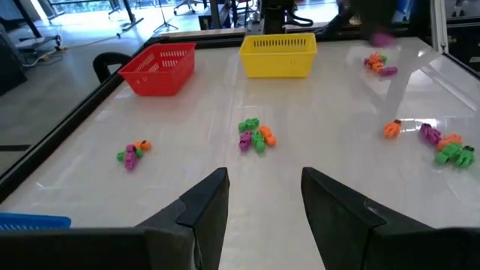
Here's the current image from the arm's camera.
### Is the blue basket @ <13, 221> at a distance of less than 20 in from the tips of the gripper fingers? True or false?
True

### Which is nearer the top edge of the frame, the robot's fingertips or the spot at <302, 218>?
The robot's fingertips

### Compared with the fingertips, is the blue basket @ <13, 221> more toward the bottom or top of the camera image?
Bottom

